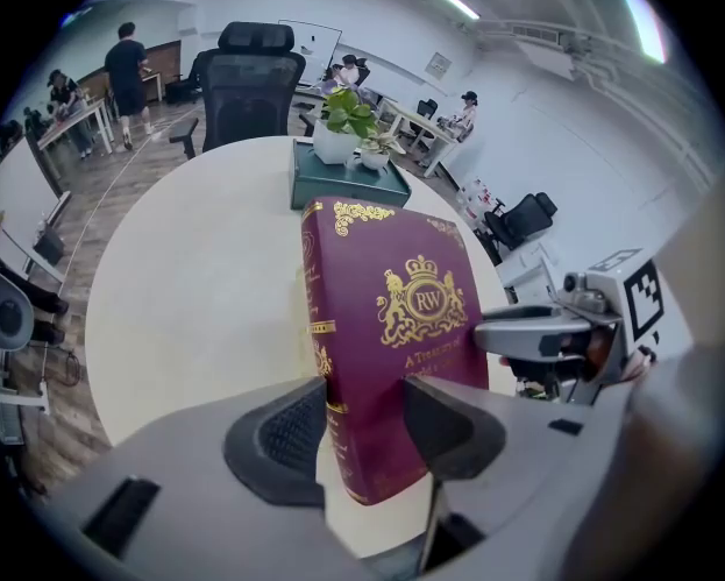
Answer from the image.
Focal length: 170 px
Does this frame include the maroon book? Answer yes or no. yes
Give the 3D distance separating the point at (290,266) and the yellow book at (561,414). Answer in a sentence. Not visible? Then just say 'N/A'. N/A
